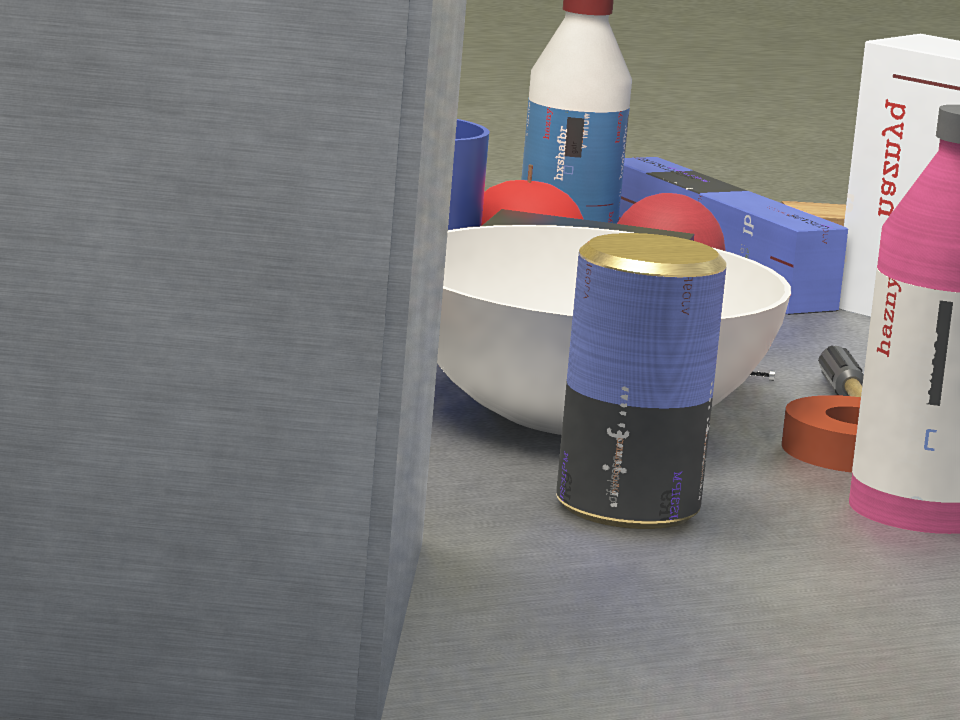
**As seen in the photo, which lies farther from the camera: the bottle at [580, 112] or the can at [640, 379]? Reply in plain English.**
The bottle is further.

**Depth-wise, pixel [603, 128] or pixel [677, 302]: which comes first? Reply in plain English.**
Pixel [677, 302] is closer to the camera.

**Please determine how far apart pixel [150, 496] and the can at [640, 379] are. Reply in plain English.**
It comes to 0.33 metres.

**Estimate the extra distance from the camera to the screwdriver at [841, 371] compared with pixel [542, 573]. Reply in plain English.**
It's 0.31 metres deeper.

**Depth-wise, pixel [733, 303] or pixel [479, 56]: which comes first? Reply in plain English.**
pixel [733, 303]

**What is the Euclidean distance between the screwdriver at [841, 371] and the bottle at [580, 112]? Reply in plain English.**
Somewhere around 0.28 metres.

